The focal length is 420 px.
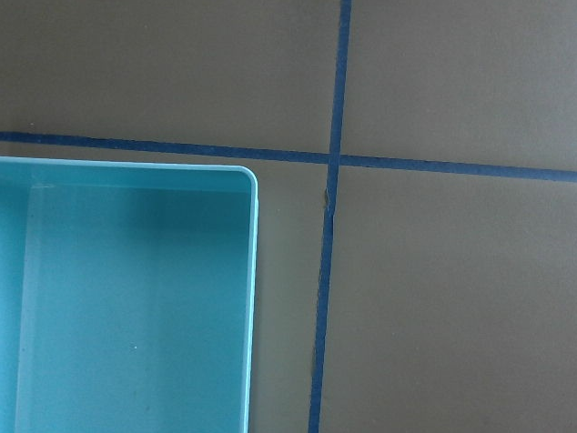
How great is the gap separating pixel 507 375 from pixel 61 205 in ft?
1.513

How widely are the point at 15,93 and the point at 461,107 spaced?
0.446 metres

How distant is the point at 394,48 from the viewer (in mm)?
416

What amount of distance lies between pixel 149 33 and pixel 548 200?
16.79 inches

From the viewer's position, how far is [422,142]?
41.1cm

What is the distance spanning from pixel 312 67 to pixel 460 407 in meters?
0.359

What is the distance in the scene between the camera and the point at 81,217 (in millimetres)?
412

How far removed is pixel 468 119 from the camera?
1.349 ft

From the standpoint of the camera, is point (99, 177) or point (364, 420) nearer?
point (99, 177)

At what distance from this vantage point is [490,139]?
41.0 cm

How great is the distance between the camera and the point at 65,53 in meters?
0.423

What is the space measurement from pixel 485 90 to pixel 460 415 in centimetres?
31.5

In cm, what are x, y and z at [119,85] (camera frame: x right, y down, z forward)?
(-16.9, -13.2, 42.1)

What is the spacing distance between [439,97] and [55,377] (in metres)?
0.461

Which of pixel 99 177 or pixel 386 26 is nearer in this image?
pixel 99 177

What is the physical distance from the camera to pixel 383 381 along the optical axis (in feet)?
1.324

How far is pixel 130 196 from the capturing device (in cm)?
41.2

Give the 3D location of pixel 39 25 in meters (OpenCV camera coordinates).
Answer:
(-0.252, -0.193, 0.425)

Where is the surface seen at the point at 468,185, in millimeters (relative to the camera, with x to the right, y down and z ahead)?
(175, -31, 409)

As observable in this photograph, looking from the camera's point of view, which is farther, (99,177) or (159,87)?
(159,87)

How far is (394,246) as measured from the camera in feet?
1.339
